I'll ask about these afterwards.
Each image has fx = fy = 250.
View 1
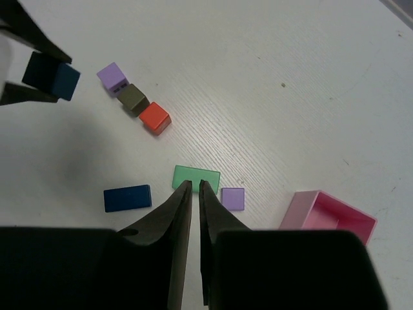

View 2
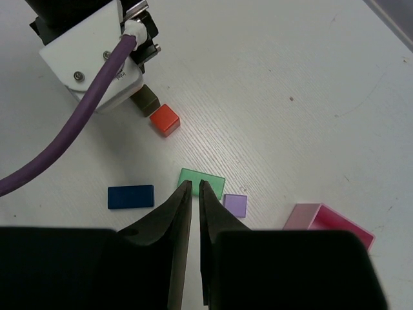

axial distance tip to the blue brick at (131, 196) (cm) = 9
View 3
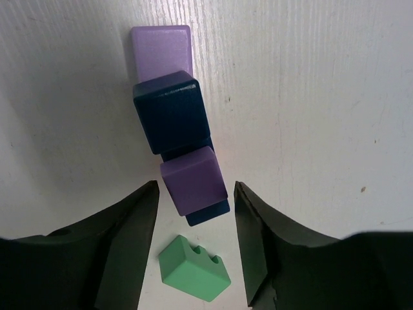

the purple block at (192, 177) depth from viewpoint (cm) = 13
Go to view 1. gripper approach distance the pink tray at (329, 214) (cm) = 8
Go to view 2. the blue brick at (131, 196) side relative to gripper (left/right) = left
